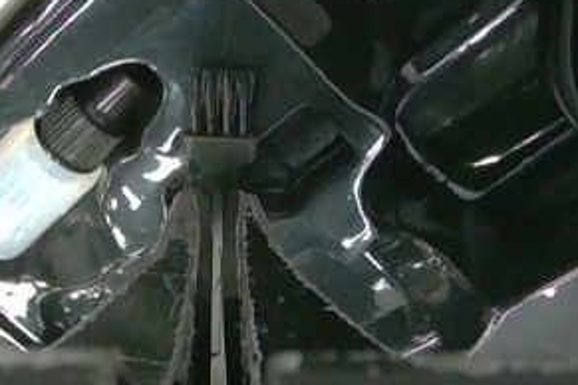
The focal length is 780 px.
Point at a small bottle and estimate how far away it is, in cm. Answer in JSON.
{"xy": [40, 169], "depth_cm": 15.7}
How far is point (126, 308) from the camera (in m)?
0.089
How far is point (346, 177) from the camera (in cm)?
14.8
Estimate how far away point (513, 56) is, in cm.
16.6
